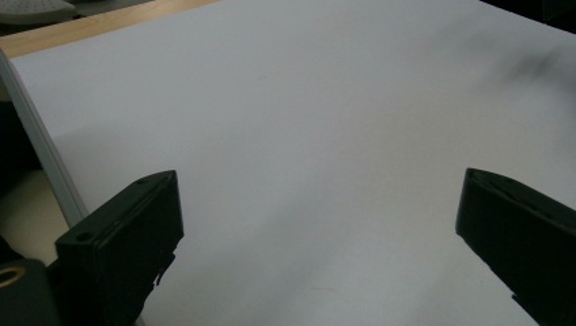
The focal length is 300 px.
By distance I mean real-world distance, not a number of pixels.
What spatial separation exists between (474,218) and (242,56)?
0.980 feet

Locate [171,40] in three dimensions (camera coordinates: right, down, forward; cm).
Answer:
(-13.4, -14.2, 33.8)

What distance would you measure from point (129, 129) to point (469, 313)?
278 mm

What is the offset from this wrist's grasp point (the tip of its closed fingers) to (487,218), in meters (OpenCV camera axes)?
(0.044, 0.007, -0.035)

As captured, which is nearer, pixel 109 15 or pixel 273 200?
pixel 273 200

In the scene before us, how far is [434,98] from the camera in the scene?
1.004 ft

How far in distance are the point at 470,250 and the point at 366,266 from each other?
0.08 m

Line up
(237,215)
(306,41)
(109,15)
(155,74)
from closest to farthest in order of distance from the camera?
(237,215)
(155,74)
(306,41)
(109,15)

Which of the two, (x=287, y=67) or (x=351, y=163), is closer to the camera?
(x=351, y=163)

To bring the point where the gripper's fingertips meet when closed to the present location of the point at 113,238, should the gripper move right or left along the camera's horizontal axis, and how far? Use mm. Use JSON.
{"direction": "left", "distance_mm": 46}

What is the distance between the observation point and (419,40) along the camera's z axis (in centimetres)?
38.4

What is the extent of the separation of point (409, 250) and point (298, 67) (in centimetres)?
21.8

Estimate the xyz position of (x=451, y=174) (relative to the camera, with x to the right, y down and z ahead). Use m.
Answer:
(0.135, 0.009, 0.242)

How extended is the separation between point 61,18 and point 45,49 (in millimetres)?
1492

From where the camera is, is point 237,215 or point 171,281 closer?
point 171,281

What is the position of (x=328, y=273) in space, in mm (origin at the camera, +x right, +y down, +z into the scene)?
(25, 69, 183)

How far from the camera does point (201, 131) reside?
0.25 metres

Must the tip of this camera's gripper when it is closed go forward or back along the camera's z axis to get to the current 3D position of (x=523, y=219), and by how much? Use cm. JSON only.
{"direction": "back", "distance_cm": 4.4}

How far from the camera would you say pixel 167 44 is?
0.33 metres

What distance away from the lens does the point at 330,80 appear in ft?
1.02

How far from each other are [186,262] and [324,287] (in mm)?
85

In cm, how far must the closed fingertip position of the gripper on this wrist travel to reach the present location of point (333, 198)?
11.0

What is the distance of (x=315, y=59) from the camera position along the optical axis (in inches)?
13.23

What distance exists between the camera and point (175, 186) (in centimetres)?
8.7

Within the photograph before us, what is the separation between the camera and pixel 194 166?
0.747 feet

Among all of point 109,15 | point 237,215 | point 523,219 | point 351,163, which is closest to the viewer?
point 523,219

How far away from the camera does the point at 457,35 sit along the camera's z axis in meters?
0.40
